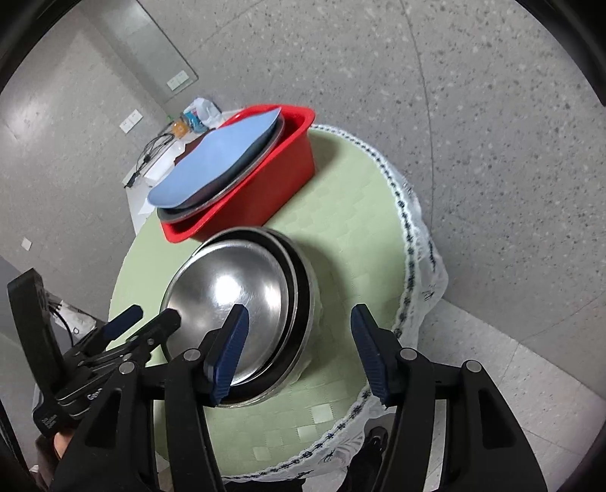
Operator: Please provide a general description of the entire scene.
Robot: A black gripper with two fingers is positioned above a round table with a pale green covering. A stack of round metal vessels rests near the gripper, and a red plastic container holding a blue item and a metal item stands beyond it. The surrounding surfaces are grey, and a cable and assorted items are visible in the background.
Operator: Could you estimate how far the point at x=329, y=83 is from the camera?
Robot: 412 mm
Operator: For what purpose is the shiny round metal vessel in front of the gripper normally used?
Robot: Holding or mixing food.
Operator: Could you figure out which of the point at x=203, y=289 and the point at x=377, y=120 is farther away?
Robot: the point at x=377, y=120
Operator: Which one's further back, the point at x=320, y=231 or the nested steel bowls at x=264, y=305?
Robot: the point at x=320, y=231
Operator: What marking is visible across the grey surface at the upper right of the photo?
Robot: The grey surface is covered with small, irregular speckles.
